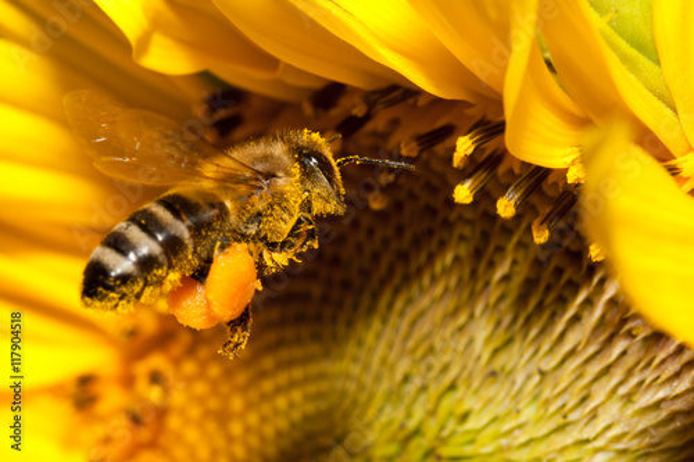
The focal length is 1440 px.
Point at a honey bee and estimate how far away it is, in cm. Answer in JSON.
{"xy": [200, 199], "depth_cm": 6.3}
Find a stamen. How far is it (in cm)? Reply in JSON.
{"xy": [372, 107], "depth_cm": 6.7}
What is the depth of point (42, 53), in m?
0.07
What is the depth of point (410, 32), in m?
0.06
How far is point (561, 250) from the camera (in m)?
0.07
